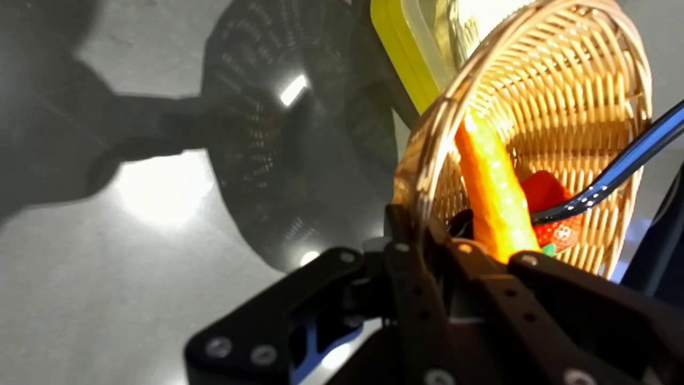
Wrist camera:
Point to a carrot, then give the depth in mm. (Use "none" if it's out of view.)
(497, 197), 161 mm
